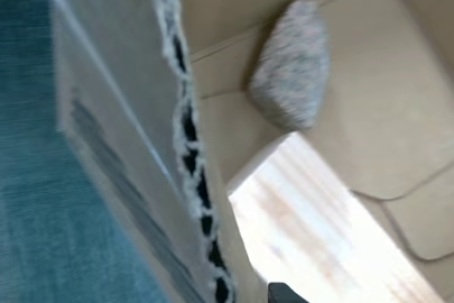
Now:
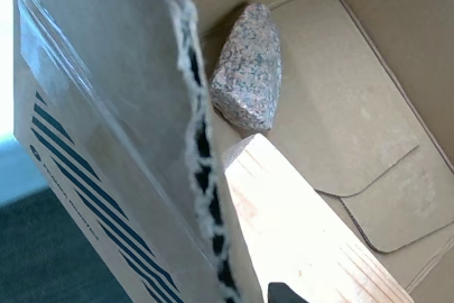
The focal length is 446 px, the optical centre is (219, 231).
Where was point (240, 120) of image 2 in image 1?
[280, 118]
